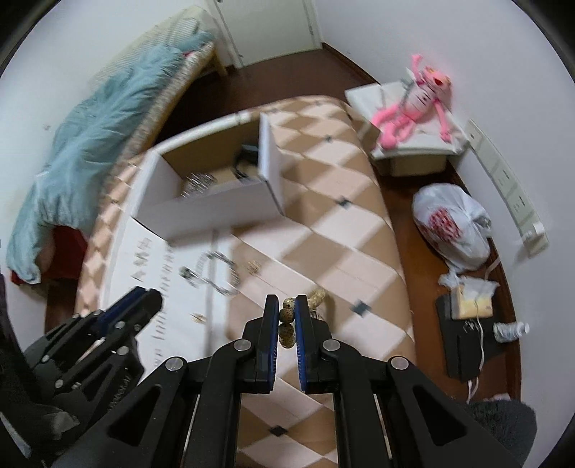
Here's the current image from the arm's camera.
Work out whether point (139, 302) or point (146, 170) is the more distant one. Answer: My answer is point (146, 170).
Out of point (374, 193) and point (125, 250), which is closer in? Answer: Pretty sure it's point (374, 193).
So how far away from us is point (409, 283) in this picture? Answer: Point (409, 283) sits about 23.3 in away.
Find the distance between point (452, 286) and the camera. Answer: Approximately 20.7 in.
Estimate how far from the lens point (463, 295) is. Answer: Depth: 18.0 in.
